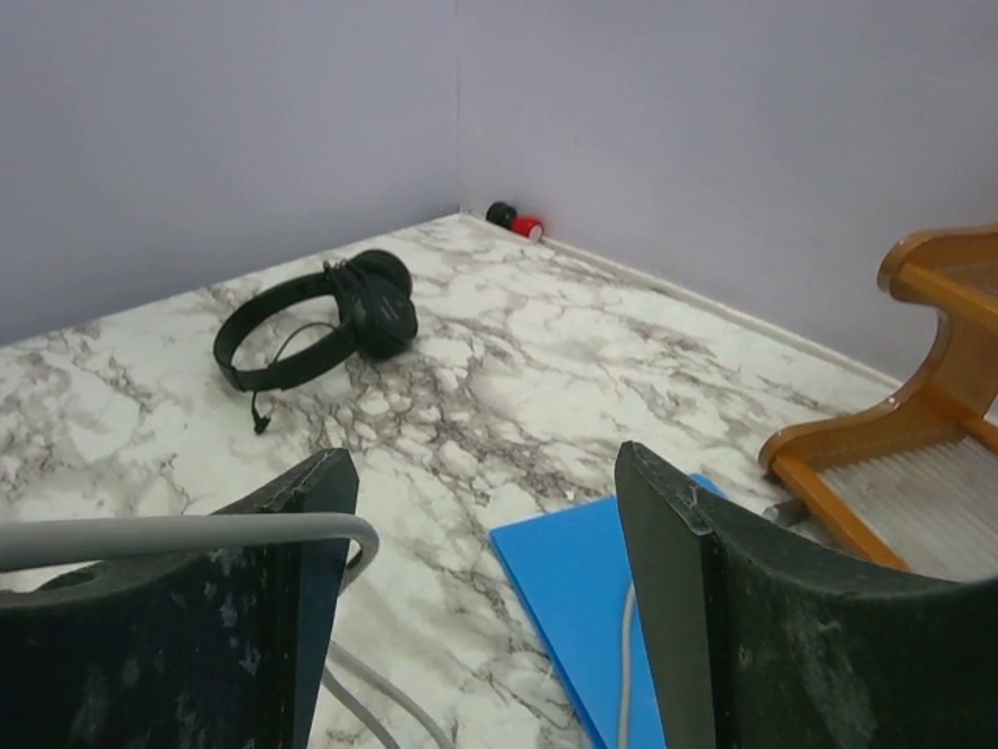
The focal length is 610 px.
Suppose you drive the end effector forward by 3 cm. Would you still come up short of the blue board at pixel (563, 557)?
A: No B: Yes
B
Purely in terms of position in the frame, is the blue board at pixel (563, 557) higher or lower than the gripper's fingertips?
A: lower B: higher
A
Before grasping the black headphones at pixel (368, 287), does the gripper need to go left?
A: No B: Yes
B
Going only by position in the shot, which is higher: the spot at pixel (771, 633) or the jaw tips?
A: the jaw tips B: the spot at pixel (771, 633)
A
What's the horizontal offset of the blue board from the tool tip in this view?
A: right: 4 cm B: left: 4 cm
A
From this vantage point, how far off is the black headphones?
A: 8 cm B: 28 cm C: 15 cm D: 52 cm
D
